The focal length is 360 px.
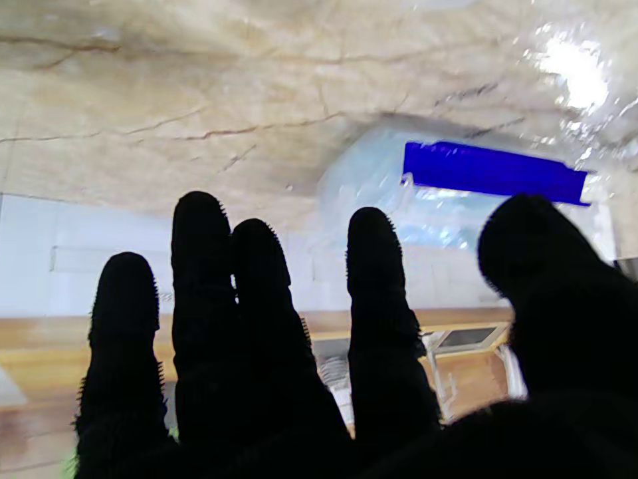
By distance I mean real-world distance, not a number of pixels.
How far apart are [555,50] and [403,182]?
0.314ft

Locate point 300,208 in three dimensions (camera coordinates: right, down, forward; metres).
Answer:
(-0.023, -0.036, 0.418)

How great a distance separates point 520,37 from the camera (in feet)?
0.569

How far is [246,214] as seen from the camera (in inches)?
17.21

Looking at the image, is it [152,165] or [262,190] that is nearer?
[152,165]

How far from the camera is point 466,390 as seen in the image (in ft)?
2.312

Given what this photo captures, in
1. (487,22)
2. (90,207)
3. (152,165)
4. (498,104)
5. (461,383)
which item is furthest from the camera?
(461,383)

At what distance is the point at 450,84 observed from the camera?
0.205 m

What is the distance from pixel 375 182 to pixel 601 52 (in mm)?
130

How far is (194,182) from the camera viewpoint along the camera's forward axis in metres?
0.331

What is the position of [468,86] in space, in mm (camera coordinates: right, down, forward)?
(83, -85, 209)

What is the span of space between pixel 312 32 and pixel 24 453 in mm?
449

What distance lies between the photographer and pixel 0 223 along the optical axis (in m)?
0.349

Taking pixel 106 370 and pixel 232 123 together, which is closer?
pixel 106 370

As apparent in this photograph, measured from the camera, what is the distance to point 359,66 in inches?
7.38

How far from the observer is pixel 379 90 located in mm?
207

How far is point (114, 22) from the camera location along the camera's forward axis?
0.494 ft

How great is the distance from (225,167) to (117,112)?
0.099 metres

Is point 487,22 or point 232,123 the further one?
point 232,123

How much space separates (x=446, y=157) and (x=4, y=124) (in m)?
0.288

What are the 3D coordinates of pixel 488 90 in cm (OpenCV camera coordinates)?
(9.5, -8.5, 21.2)

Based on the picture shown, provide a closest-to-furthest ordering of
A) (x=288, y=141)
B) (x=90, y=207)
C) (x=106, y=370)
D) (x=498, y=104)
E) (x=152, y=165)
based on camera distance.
(x=106, y=370) < (x=498, y=104) < (x=288, y=141) < (x=152, y=165) < (x=90, y=207)

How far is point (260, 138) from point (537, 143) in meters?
0.204
